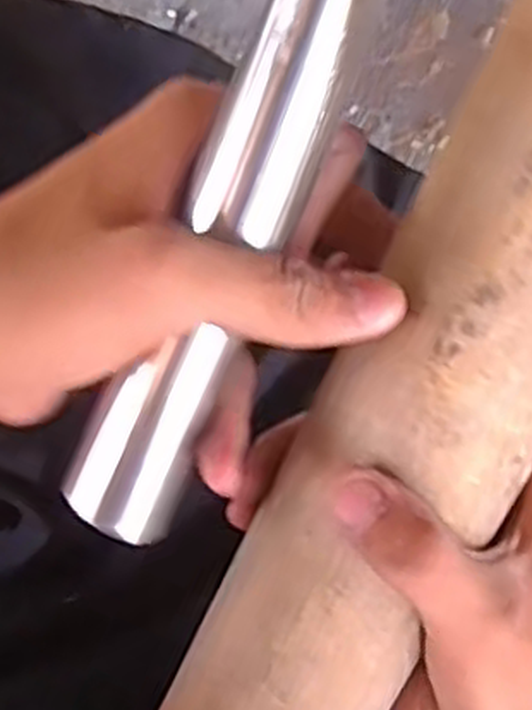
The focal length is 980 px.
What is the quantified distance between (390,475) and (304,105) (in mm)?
102

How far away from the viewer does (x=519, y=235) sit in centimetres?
25.2

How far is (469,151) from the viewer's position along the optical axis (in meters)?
0.26

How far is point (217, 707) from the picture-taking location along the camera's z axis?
0.995ft

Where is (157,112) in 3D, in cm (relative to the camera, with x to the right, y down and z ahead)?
(-2.9, -6.4, 26.3)

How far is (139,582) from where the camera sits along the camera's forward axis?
41.9cm

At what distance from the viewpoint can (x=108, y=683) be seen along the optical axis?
1.368 feet

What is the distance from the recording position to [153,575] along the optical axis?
0.42m

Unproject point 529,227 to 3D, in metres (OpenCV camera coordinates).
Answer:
(0.068, -0.032, 0.251)

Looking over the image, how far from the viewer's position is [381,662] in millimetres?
292

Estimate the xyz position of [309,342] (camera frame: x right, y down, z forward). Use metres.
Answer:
(0.011, -0.003, 0.252)

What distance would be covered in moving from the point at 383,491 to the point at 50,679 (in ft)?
0.73

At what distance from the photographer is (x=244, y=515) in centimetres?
32.0

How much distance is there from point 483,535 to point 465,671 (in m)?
0.04

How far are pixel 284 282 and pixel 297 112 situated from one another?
0.04 m

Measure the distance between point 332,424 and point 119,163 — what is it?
0.309 ft

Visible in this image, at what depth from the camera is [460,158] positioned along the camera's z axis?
10.47 inches
